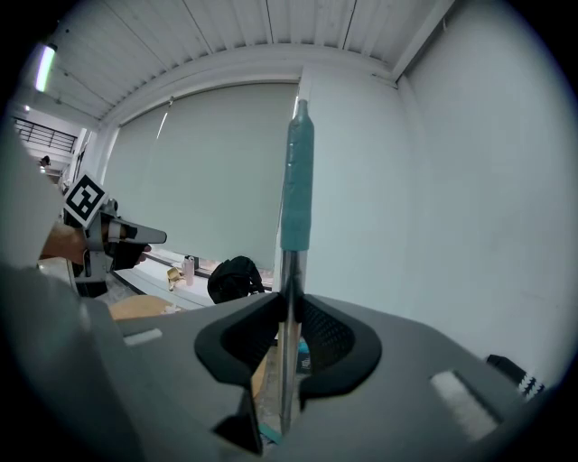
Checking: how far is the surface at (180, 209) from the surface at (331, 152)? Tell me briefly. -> Best guess: 57.3in.
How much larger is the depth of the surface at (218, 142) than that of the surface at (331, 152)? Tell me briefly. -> Roughly 8.6in farther from the camera.
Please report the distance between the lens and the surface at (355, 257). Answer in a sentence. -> The camera is 35.1in from the surface at (355, 257).
